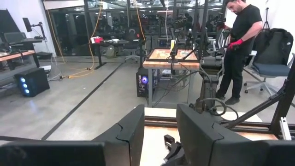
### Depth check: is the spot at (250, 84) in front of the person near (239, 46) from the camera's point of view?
No.

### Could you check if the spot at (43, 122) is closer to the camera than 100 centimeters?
No.

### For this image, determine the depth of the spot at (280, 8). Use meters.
About 3.270 meters.

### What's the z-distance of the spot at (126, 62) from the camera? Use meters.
The depth is 4.896 meters.

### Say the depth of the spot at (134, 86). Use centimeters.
The depth is 327.4 centimeters.

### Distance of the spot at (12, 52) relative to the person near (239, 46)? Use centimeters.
It comes to 390.1 centimeters.

